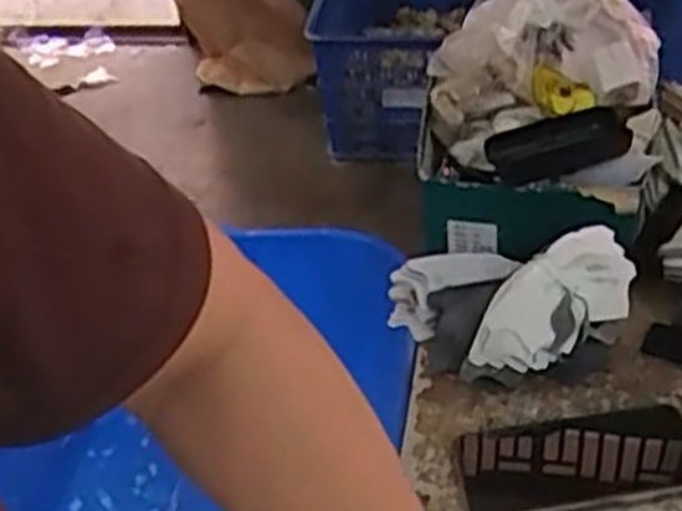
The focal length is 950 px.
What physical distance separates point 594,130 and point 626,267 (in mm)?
128

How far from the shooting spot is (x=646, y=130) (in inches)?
30.63

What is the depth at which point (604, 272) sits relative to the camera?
0.659 metres

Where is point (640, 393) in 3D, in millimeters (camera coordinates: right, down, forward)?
(219, 101, 672)

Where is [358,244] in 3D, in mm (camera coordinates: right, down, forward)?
(19, -10, 963)

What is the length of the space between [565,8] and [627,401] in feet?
1.155

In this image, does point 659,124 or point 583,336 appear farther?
point 659,124

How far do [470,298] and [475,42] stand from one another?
267 millimetres

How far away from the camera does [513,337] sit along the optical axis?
64.6cm

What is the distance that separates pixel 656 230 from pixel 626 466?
25.9cm

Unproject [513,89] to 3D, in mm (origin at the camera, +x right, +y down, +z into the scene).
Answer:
(145, -139, 804)

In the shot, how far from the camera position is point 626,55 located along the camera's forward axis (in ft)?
2.633

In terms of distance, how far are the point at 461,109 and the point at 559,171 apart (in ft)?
0.386

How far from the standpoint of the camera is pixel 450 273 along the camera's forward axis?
0.735 meters

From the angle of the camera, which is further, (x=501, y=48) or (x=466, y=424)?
(x=501, y=48)

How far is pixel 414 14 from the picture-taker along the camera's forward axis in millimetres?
2478

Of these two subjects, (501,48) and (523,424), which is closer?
(523,424)

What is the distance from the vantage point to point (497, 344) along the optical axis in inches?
25.70

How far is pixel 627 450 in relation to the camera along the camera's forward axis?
63.1 centimetres

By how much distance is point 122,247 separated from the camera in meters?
0.616

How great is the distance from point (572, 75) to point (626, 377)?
0.268 meters
